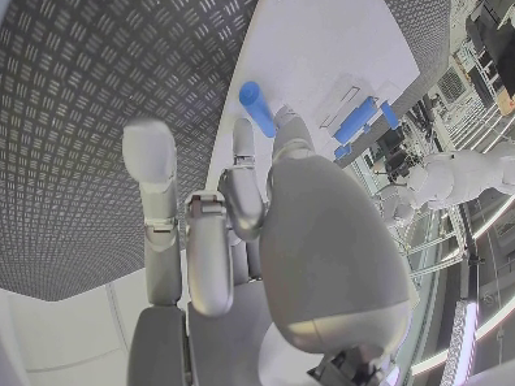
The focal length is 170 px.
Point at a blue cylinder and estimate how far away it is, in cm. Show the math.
Location: (367, 109)
Endpoints: (337, 139), (373, 102)
Apparent size = sqrt((373 - 337)**2 + (139 - 102)**2) = 52 px
Actual size ~ 6.0 cm
Distance = focal length * actual size / apparent size = 170 * 6.0 / 52 = 19.6 cm
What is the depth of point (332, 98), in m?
0.17
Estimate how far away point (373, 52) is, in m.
0.14
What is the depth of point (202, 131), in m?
0.12
